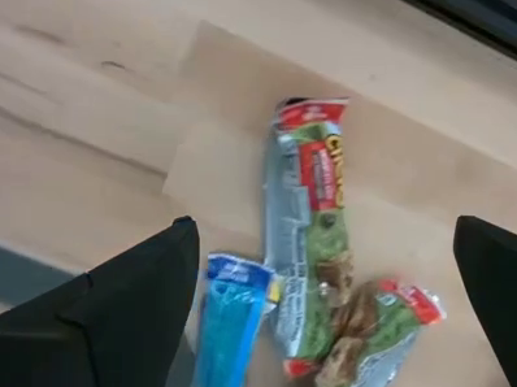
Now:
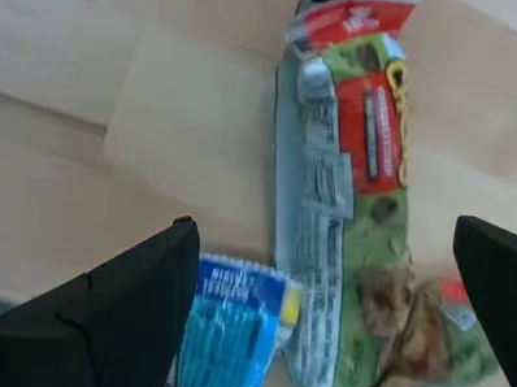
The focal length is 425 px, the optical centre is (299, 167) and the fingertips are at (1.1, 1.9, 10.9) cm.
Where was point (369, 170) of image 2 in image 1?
[318, 196]
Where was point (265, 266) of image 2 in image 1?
[258, 263]
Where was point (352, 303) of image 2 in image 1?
[313, 286]
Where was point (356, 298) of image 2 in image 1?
[315, 282]
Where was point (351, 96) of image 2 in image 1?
[306, 153]
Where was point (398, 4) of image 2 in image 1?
[335, 105]
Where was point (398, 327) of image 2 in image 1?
[342, 303]
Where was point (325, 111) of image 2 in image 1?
[292, 161]
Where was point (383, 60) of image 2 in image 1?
[325, 134]
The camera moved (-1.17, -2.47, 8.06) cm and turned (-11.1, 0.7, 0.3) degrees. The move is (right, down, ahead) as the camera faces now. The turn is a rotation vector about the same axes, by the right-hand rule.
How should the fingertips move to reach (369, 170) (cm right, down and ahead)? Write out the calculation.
In image 1: (318, 196)
Lens distortion: small
Corrected for the turn = (318, 196) rotated by (11.1, -0.7, -0.3) degrees = (313, 113)
Disparity in y = 113 - 170 = -57 px
Pixels from centre = 113 - 167 = -54 px
Depth = (focal length * move down - pixels from centre * move ahead) / disparity = (425 * (-2.47) - (-54) * 8.06) / (-57) = (-1049.75 - (-435.24)) / (-57) = -614.51 / (-57) = 10.8 cm
Right of the camera = (x - centre x) * depth / focal length = (369 - 299) * 10.8 / 425 = 1.8 cm
Down from the camera = (y - centre y) * depth / focal length = (170 - 167) * 10.8 / 425 = 0.1 cm
From the fingertips = (right, down, depth) - fingertips = (1.8, 0.1, 10.8) - (1.1, 1.9, 10.9) = (0.7, -1.8, -0.1) cm
Would closing now pinch that exact spot? maybe
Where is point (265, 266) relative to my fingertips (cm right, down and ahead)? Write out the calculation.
In image 1: (258, 263)
Lens distortion: small
Corrected for the turn = (258, 263) rotated by (11.1, -0.7, -0.3) degrees = (254, 179)
Disparity in y = 179 - 266 = -87 px
Pixels from centre = 179 - 167 = 12 px
Depth = (focal length * move down - pixels from centre * move ahead) / disparity = (425 * (-2.47) - 12 * 8.06) / (-87) = (-1049.75 - 96.72) / (-87) = -1146.47 / (-87) = 13.2 cm
Right of the camera = (x - centre x) * depth / focal length = (265 - 299) * 13.2 / 425 = -1.1 cm
Down from the camera = (y - centre y) * depth / focal length = (266 - 167) * 13.2 / 425 = 3.1 cm
From the fingertips = (right, down, depth) - fingertips = (-1.1, 3.1, 13.2) - (1.1, 1.9, 10.9) = (-2.2, 1.2, 2.3) cm
Would closing now pinch that exact spot? no
